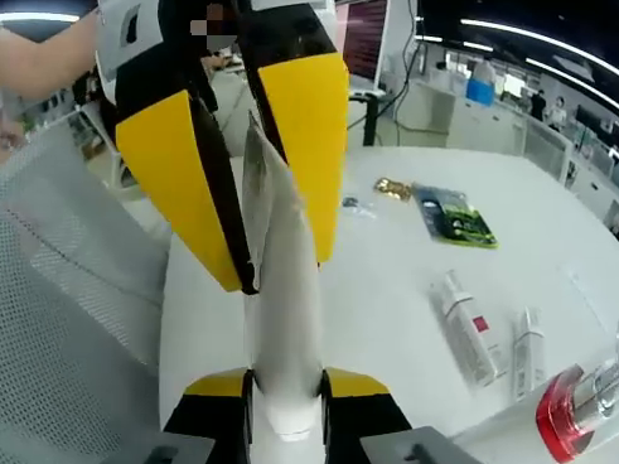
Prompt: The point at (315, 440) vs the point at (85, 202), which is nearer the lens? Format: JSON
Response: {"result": "point at (315, 440)"}

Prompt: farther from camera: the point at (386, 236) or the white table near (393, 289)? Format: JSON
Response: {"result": "point at (386, 236)"}

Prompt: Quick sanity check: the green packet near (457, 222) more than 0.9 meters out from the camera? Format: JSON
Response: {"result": false}

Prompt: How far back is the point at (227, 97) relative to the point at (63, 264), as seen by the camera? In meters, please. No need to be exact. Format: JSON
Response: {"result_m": 1.46}

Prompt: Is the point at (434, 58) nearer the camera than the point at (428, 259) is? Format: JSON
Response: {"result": false}

